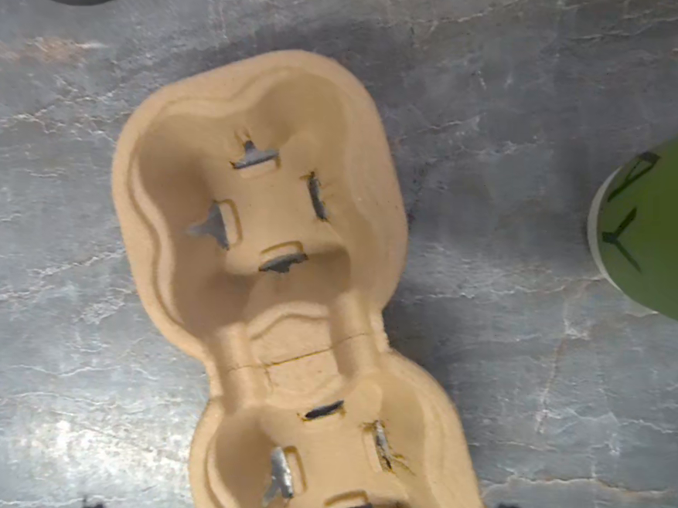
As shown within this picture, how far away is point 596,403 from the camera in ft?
0.799

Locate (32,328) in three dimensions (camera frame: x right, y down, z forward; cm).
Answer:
(-14.6, 3.3, 23.7)

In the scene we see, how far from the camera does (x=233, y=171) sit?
9.21 inches

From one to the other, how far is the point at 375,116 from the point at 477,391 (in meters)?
0.127

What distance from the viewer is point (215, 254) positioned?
0.228 meters

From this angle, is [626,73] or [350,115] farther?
[626,73]

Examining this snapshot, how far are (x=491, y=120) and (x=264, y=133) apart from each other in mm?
101

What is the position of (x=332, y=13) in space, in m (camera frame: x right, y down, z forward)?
(-0.004, -0.103, 0.235)

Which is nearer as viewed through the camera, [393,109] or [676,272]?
[676,272]

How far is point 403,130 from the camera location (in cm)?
23.8

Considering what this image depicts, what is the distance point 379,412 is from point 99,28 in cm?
21.1

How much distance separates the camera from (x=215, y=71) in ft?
0.625

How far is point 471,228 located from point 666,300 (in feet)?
0.253

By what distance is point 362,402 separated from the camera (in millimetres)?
239

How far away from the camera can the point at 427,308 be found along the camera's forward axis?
241 mm

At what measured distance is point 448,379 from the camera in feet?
0.794

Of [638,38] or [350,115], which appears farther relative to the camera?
[638,38]

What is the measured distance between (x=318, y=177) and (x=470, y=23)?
0.307 ft

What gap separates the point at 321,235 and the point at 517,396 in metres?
0.111

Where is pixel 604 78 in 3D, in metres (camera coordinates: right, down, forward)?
(0.116, -0.073, 0.239)

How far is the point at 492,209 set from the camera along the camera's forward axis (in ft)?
0.786
